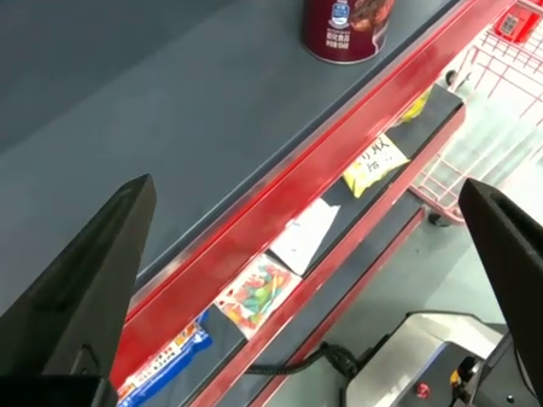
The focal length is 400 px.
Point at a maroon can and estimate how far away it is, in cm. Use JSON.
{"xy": [346, 10], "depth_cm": 25.9}
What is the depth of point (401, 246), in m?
1.209
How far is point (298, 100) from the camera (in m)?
0.274
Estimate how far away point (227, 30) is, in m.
0.309
